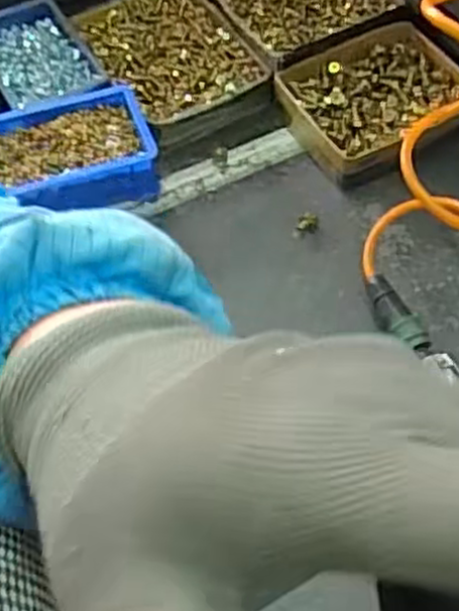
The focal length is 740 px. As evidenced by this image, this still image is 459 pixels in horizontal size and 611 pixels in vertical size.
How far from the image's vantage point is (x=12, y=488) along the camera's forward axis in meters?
0.231

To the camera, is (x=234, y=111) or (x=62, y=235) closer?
(x=62, y=235)

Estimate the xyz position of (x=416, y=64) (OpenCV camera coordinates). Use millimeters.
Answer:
(193, -247, 754)

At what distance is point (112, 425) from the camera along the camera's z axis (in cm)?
16.2

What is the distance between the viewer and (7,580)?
23.4 cm

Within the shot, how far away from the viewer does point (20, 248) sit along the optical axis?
0.228 m

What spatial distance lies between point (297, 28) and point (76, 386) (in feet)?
2.327

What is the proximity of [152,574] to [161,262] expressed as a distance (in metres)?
0.125

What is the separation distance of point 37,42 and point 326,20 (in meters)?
0.301

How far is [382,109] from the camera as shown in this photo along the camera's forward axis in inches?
28.59

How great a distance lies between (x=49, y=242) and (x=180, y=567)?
123 millimetres

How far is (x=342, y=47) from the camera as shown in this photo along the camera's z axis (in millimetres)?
747

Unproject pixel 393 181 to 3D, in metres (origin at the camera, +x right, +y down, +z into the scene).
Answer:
(0.158, -0.118, 0.700)

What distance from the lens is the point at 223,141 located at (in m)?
0.747

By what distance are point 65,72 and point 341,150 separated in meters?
0.288

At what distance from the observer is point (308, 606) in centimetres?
50.1

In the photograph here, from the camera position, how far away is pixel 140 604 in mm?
135

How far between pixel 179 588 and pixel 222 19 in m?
0.727

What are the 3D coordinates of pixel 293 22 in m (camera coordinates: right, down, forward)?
(0.070, -0.303, 0.807)
